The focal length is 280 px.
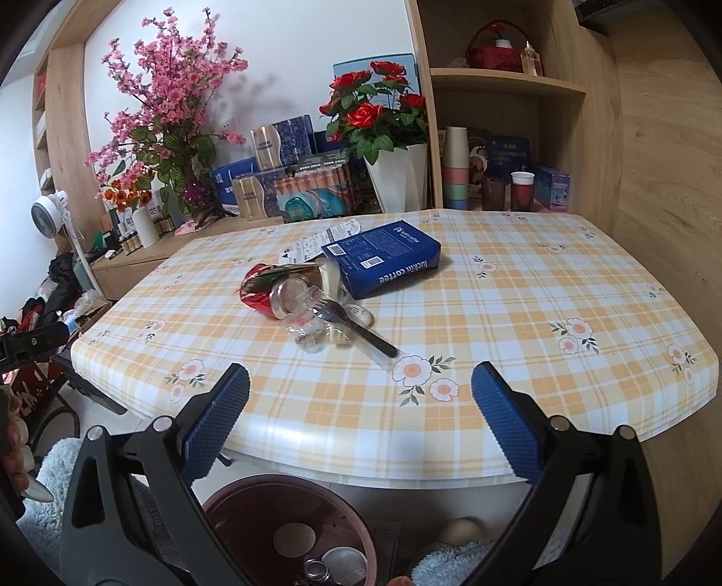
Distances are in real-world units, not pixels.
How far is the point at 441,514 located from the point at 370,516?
164mm

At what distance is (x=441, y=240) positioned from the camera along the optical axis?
50.5 centimetres

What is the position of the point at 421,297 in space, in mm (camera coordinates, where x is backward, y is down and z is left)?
(-363, 11, -79)

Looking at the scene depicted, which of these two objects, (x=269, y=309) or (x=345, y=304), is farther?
(x=345, y=304)

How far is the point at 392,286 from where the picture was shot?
1.291 feet

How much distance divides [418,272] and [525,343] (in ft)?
0.653

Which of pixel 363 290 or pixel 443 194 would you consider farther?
pixel 443 194

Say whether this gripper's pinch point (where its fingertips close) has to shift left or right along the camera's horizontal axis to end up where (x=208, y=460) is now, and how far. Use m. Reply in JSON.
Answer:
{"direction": "left", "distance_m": 0.051}

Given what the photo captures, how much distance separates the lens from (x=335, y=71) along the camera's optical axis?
28.15 inches

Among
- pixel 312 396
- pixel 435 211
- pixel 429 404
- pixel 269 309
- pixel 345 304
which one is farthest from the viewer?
pixel 435 211

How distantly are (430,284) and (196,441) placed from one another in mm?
356

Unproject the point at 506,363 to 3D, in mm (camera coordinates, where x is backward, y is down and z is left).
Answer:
(-246, 75, -145)

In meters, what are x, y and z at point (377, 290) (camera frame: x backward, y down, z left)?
(-0.389, 0.002, -0.021)

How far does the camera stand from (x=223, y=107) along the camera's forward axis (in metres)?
0.905

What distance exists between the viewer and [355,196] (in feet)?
2.563

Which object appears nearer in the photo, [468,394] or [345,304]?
[468,394]

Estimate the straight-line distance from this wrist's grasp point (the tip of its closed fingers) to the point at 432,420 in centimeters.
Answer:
12.5

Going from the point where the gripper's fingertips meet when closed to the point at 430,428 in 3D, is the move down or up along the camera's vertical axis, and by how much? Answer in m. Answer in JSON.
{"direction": "down", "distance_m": 0.079}

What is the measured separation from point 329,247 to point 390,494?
1.894 ft

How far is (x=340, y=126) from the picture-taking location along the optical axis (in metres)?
0.579

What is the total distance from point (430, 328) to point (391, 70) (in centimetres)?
59.9

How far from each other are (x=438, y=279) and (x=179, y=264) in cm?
64.1

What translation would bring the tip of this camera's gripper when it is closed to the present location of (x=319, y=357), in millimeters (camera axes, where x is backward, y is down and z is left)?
(-165, 38, 47)

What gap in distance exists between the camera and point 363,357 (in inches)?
11.31

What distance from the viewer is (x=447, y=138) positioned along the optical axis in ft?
1.925

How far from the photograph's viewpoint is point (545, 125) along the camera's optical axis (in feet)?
2.134

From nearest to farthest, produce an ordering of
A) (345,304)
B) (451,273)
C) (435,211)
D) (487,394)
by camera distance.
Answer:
1. (487,394)
2. (345,304)
3. (451,273)
4. (435,211)
